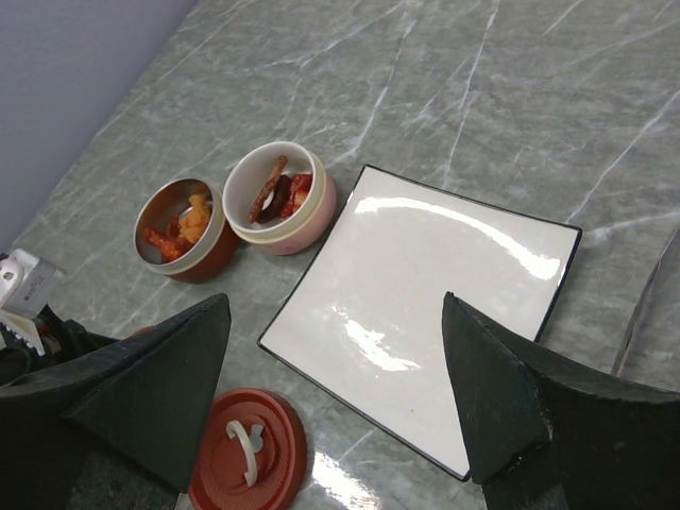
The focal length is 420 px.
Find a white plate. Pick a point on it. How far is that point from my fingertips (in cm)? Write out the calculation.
Where the fingertips would meet: at (332, 304), depth ≈ 14.9 cm
White plate: at (357, 328), depth ≈ 37.9 cm
Ahead = object depth - fingertip depth = 37.9 - 14.9 = 23.0 cm
Right of the fingertips ≈ 1.4 cm
Down from the fingertips ≈ 5.0 cm
Straight-line distance = sqrt(ahead^2 + right^2 + down^2) = sqrt(23.0^2 + 1.4^2 + 5.0^2) = 23.6 cm
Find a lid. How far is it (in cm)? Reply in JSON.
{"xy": [251, 464], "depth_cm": 34.1}
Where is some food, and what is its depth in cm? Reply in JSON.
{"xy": [183, 234], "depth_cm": 47.0}
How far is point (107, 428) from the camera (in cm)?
7.6
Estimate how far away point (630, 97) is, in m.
0.389
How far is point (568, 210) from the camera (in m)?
0.368
